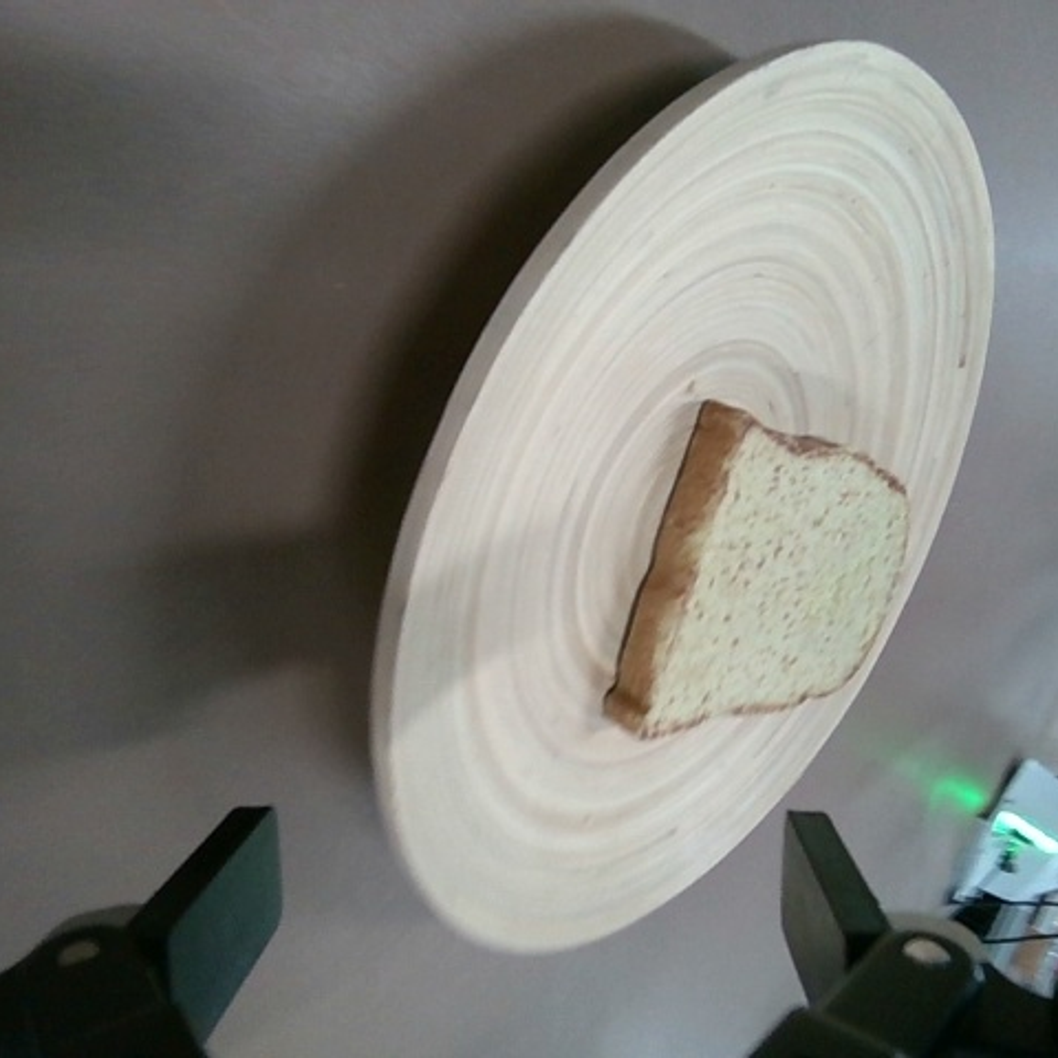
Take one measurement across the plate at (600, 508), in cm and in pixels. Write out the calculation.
True span ≈ 28.0 cm
Edges: (477, 942), (883, 49)
Apparent span = sqrt((883 - 477)^2 + (942 - 49)^2) = 981 px
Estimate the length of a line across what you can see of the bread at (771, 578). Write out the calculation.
True span ≈ 11.2 cm
Edges: (724, 715), (819, 440)
Apparent span = sqrt((819 - 724)^2 + (715 - 440)^2) = 291 px
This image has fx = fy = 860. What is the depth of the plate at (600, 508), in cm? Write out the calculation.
Depth = focal length * true span / apparent span = 860 * 28.0 / 981 = 24.5 cm
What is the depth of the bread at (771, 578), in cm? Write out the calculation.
Depth = focal length * true span / apparent span = 860 * 11.2 / 291 = 33.1 cm
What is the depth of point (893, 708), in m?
0.642
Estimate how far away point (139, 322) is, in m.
0.163
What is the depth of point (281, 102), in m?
0.166
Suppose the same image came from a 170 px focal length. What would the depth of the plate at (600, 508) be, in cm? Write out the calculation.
Depth = focal length * true span / apparent span = 170 * 28.0 / 981 = 4.9 cm
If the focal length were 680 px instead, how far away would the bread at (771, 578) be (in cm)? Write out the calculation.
Depth = focal length * true span / apparent span = 680 * 11.2 / 291 = 26.2 cm
